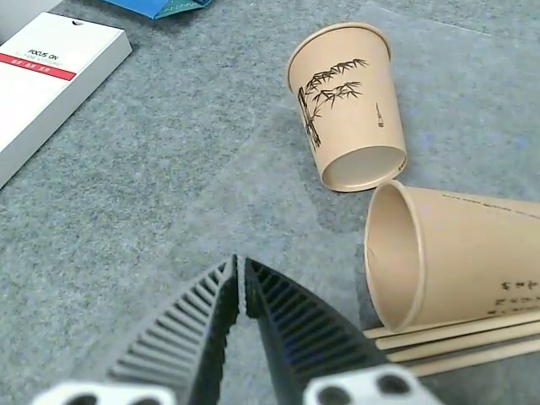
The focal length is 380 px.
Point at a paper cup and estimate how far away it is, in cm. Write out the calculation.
Pixel: (338, 69)
Endpoints: (332, 26), (358, 190)
Apparent size = sqrt((358 - 332)^2 + (190 - 26)^2) = 166 px
True size: about 10.5 cm
Distance = focal length * true size / apparent size = 380 * 10.5 / 166 = 24.0 cm
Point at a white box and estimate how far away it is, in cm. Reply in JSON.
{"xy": [59, 58], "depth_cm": 32.6}
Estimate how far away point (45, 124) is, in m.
0.30
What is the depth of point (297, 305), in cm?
10.3
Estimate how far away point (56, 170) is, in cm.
28.6
